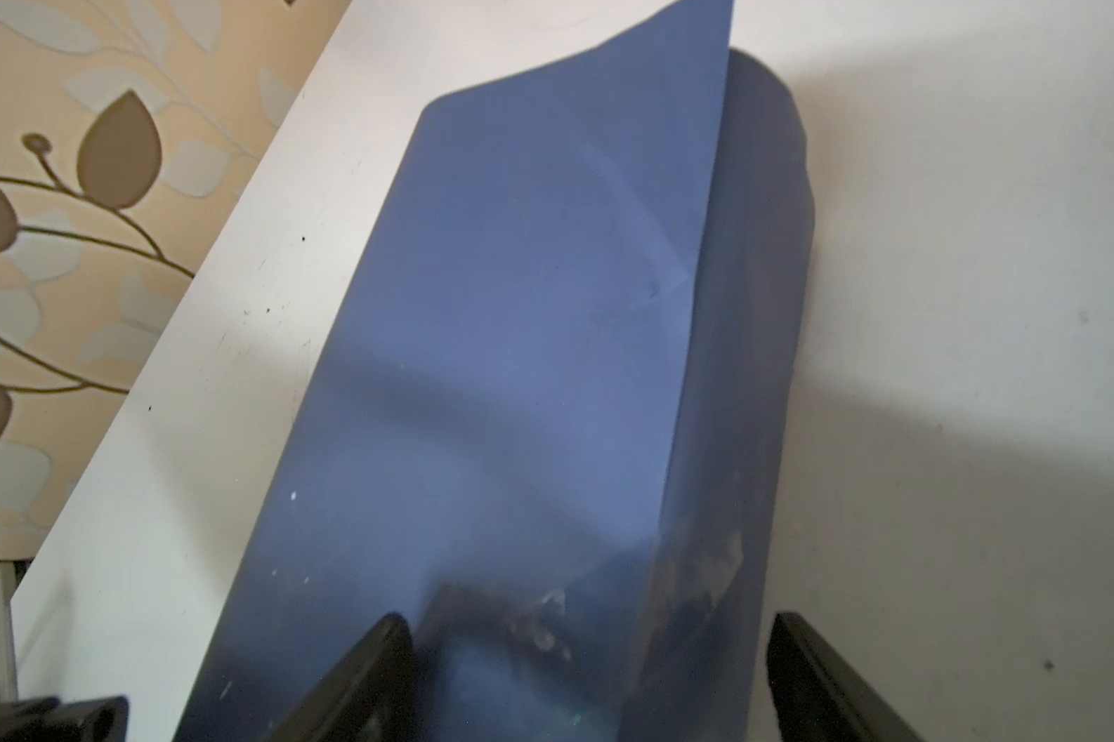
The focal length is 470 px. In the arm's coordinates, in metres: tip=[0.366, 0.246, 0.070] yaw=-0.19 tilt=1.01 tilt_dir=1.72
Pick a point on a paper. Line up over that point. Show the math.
Paper: pixel (521, 341)
Spot straight below the gripper: (678, 632)
Offset right in the image ≈ -0.008 m
Offset up in the image ≈ 0.058 m
Image right, in the arm's axes = (cos(yaw), sin(yaw)) = (cos(-0.19), sin(-0.19)) = (0.982, -0.189)
Image up, in the arm's axes = (-sin(yaw), cos(yaw)) = (0.189, 0.982)
Move = offset right · image right + offset up · image up = -0.008 · (0.982, -0.189) + 0.058 · (0.189, 0.982) = (0.003, 0.058) m
New position = tip + move = (0.366, 0.246) + (0.003, 0.058) = (0.369, 0.304) m
Distance to move = √(0.003² + 0.058²) = 0.058 m
Lined up already (within 0.02 m)? 0.058 ≥ 0.02, so no
